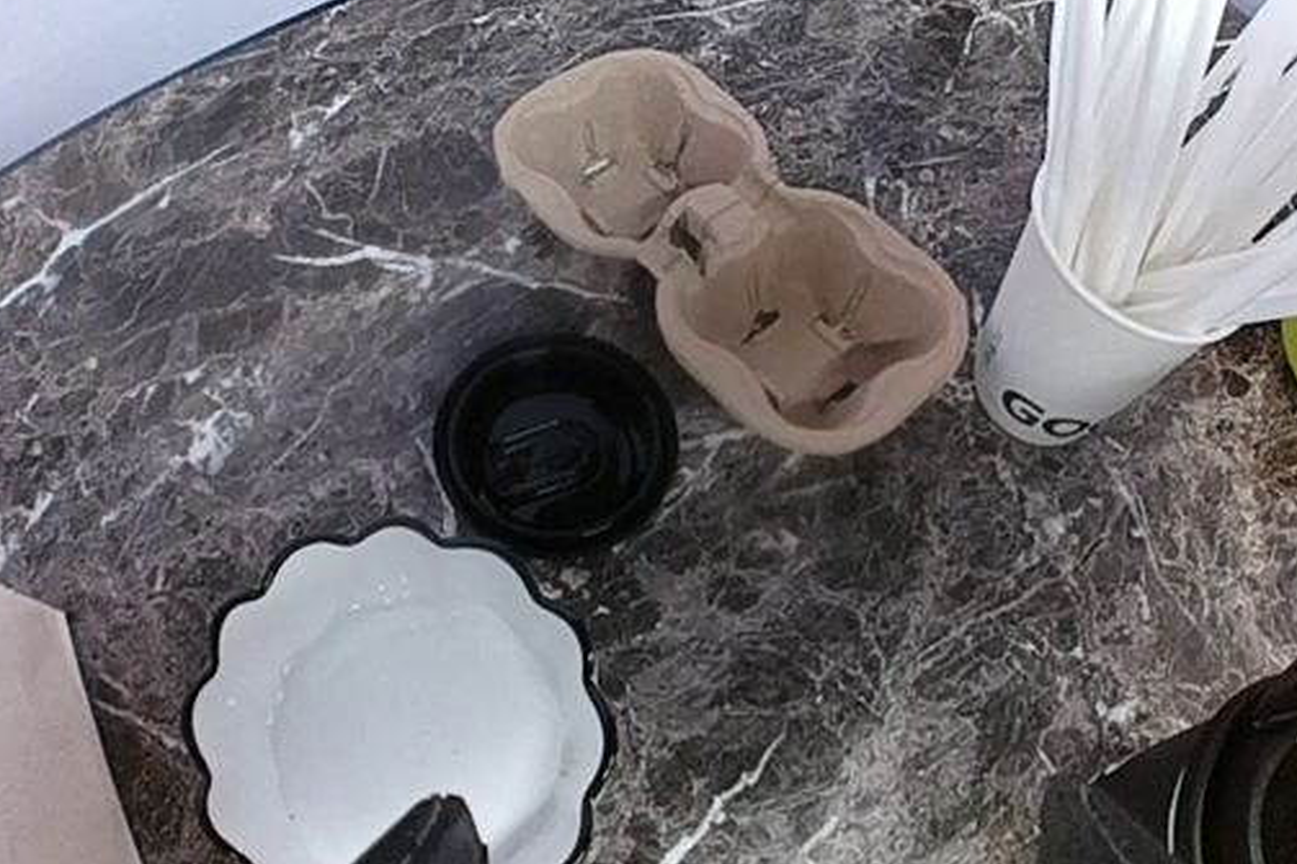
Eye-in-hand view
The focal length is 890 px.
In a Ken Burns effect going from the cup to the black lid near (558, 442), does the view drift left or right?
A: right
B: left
B

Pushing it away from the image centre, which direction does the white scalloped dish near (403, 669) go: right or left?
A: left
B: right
A

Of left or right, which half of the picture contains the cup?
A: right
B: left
A

